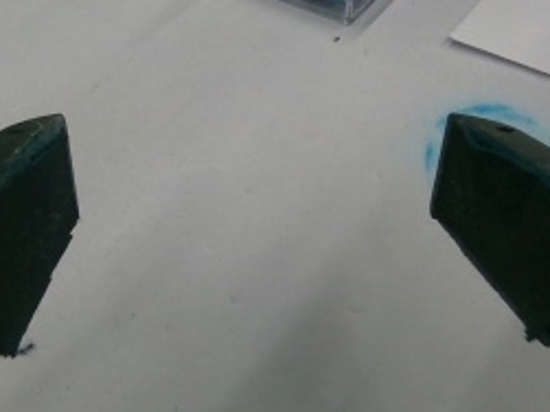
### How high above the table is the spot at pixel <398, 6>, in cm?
0.0 cm

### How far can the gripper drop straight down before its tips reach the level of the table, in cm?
5.7 cm

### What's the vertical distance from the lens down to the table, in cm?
14.3 cm

